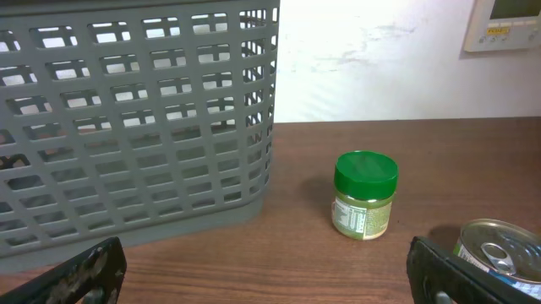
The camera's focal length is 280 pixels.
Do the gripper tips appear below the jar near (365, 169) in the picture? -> yes
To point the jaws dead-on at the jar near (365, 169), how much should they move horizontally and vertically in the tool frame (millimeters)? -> right: 104 / down: 69
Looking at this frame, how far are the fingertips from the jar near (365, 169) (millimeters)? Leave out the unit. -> 227
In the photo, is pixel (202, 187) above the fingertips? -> yes
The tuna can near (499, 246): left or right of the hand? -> right
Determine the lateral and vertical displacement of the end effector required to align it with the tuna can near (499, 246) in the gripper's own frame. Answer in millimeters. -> right: 220 / down: 120
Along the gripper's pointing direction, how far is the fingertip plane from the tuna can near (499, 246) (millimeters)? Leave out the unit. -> 129
